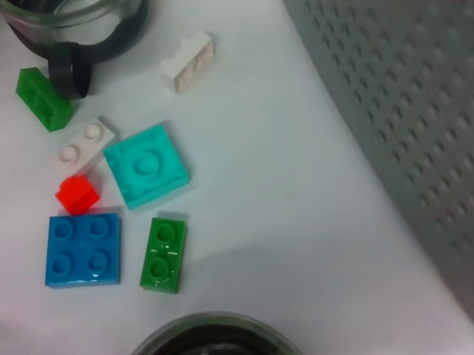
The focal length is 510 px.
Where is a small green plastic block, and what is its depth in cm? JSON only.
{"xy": [53, 110], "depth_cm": 25.0}
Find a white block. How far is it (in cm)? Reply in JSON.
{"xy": [193, 55], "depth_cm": 26.0}
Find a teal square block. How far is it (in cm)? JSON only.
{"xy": [148, 169], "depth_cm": 24.2}
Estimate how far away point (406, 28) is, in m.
0.168
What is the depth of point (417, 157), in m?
0.192
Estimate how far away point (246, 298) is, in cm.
22.7
